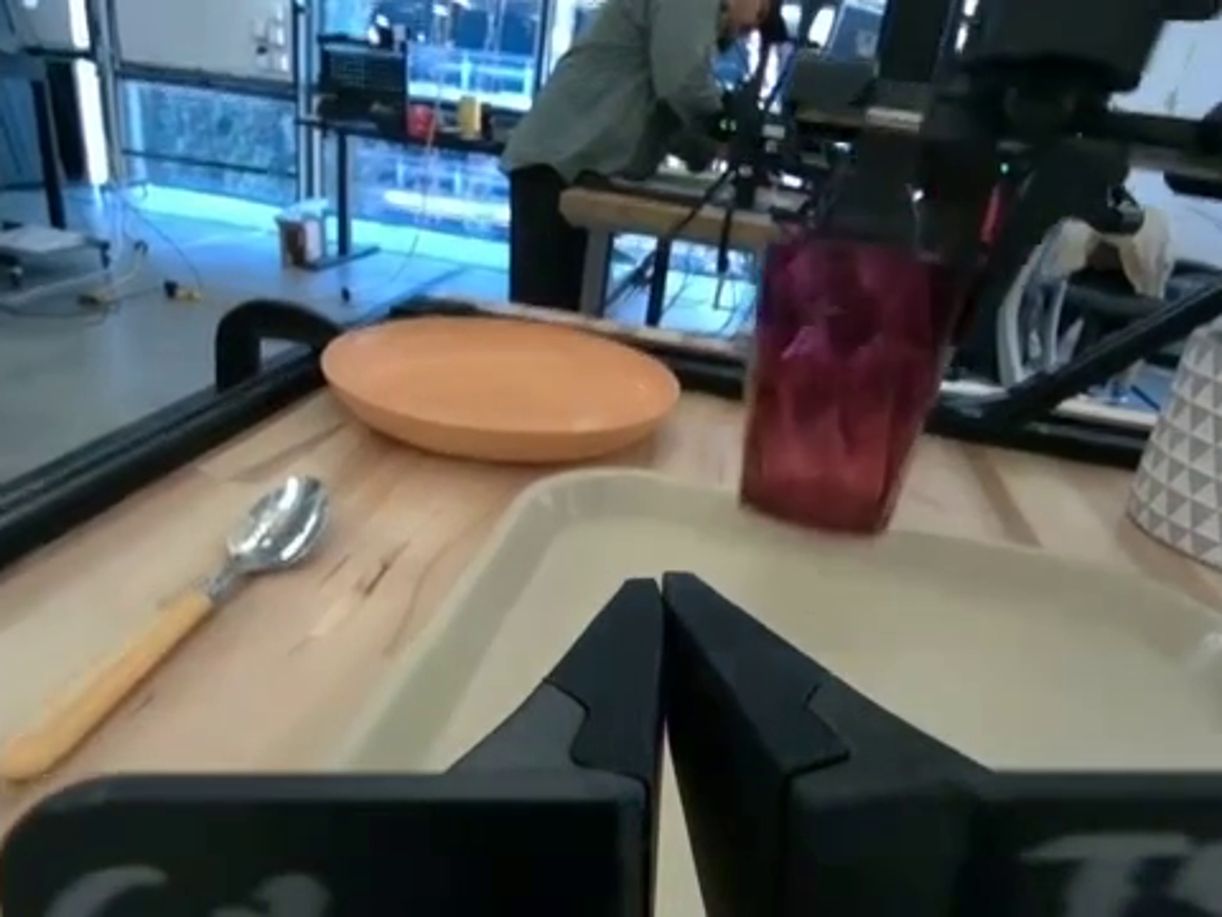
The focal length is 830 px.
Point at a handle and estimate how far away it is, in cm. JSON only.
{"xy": [31, 752], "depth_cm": 26.2}
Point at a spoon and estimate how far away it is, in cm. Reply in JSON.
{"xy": [276, 536], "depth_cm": 38.2}
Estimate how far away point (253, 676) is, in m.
0.31
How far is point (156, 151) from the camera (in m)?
4.90
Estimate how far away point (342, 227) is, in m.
4.67
